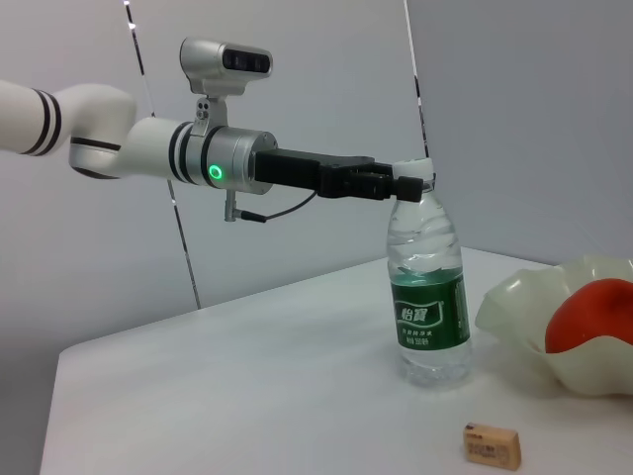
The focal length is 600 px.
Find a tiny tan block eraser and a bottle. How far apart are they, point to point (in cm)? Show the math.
Tiny tan block eraser: at (489, 445), depth ≈ 37.0 cm
Bottle: at (422, 246), depth ≈ 47.3 cm
Offset in the image plane ≈ 12.3 cm
Depth offset = 47.3 − 37.0 = 10.3 cm
Distance = √(offset in the image plane² + depth offset²) = √(12.3² + 10.3²) = 16.0 cm
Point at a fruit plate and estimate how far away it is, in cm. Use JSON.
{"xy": [515, 312], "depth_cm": 53.6}
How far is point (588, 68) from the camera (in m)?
0.642
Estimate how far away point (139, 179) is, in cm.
83.3
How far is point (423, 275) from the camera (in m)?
0.475
